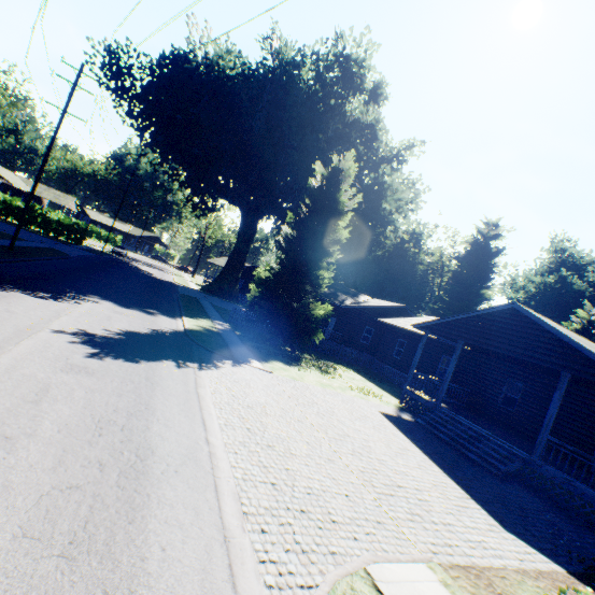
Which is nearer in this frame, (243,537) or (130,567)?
(130,567)

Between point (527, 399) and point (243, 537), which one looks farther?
point (527, 399)

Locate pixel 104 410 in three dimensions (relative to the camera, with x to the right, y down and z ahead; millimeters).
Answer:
(-3751, 2200, 6751)

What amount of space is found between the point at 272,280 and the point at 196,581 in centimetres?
1939

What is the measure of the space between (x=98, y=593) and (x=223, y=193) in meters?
47.4

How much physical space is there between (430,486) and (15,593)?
8968 millimetres

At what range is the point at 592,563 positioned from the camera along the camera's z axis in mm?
8259

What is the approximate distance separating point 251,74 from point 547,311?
56117 mm

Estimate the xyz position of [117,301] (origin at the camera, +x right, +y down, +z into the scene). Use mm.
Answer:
(-9325, 211, 17990)

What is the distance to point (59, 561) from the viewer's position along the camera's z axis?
352 cm

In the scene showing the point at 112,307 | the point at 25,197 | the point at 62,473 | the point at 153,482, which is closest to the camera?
the point at 62,473

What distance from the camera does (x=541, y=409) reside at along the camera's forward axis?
17602mm

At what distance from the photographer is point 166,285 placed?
35968 millimetres

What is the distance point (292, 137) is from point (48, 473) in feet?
133

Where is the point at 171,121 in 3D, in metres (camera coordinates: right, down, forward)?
(-13.58, -19.12, 37.39)

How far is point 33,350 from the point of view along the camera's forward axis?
828 cm

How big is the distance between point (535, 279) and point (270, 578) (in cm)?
6673

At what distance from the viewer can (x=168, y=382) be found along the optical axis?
9.45 m

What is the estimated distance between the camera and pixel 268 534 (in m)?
5.00

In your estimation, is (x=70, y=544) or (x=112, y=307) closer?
(x=70, y=544)

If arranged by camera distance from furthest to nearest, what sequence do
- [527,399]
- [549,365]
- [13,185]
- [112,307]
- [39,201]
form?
[39,201] > [13,185] > [527,399] > [112,307] > [549,365]

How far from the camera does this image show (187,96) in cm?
3672

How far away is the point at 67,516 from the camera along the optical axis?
4.06 m
